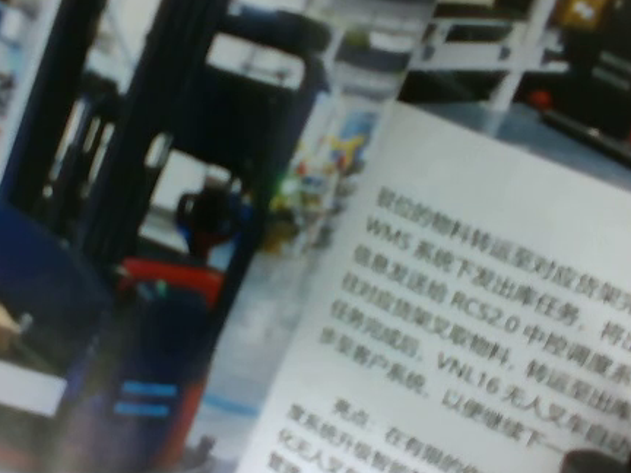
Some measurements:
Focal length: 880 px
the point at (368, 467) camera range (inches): 5.1
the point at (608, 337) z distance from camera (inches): 4.6
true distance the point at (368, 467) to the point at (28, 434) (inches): 2.0
